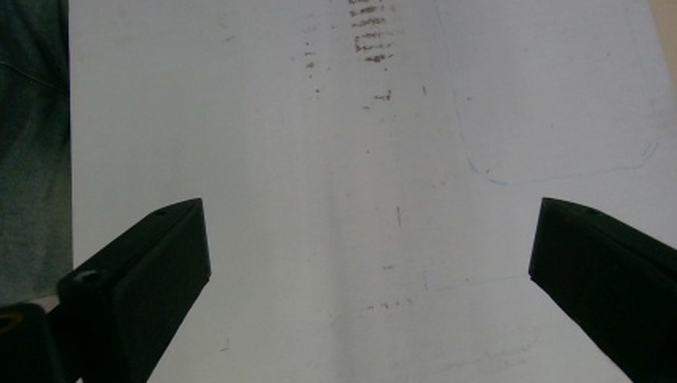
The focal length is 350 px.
How long would a straight line from the surface at (425, 82) to the surface at (484, 243) be? Measure in mm.
Answer: 139 millimetres
how about the surface at (623, 39), is it farther than 680 millimetres from the camera
Answer: No
Depth reading at the surface at (345, 96)? Measure in mm.
Answer: 280 millimetres
